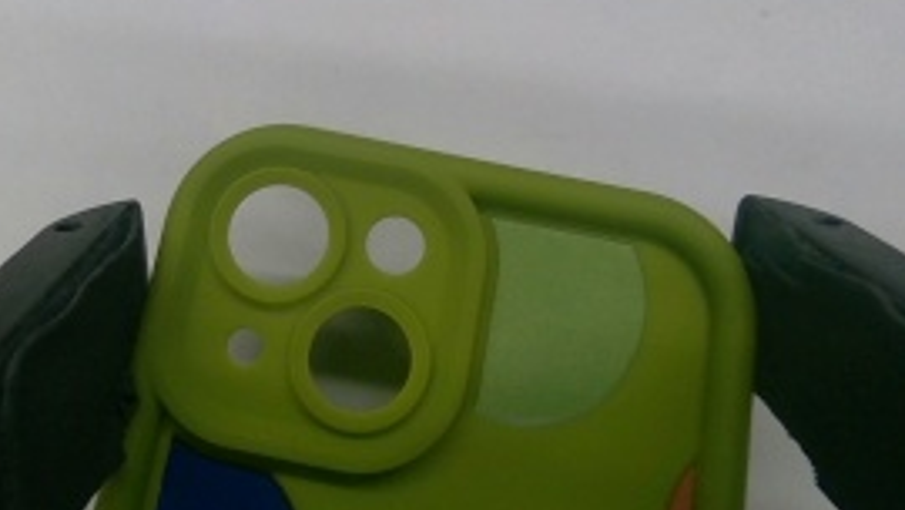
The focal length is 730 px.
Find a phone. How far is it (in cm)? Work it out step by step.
Pixel: (440, 364)
Edges: (135, 360), (752, 360)
Span in the image = 752 - 135 = 617 px
Real span ~ 6.8 cm
Depth = focal length * real span / span in the image = 730 * 6.8 / 617 = 8.0 cm
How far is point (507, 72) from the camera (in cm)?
14.3
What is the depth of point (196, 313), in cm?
8.2
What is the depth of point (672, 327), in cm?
8.1
